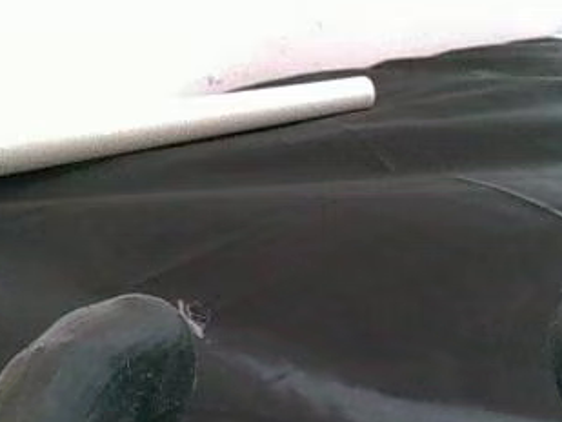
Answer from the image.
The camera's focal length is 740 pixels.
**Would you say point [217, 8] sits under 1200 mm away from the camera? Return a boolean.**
True

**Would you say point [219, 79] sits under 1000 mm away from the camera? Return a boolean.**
True

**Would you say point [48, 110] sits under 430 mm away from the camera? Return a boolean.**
False

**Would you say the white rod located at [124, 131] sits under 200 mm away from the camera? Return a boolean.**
False

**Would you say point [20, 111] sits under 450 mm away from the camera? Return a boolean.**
False

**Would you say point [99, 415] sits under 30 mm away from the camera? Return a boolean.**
False

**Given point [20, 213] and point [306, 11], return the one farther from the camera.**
Point [306, 11]

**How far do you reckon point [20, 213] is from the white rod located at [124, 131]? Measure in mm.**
131 mm

